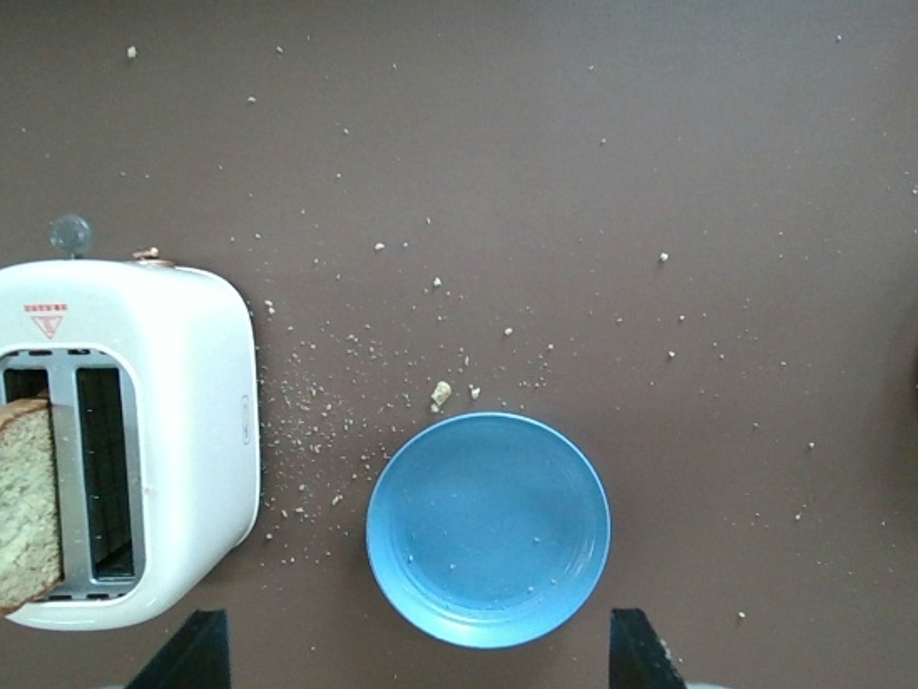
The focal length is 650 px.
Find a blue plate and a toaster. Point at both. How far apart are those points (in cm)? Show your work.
Blue plate: pixel (487, 514), depth ≈ 54.0 cm
Toaster: pixel (139, 347), depth ≈ 36.5 cm
Difference in the image plane ≈ 24.2 cm
Depth difference = 54.0 − 36.5 = 17.5 cm
Straight-line distance = √(difference in the image plane² + depth difference²) = √(24.2² + 17.5²) = 29.9 cm
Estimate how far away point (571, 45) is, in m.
0.508
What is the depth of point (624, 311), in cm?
53.0
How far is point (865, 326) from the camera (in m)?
0.537
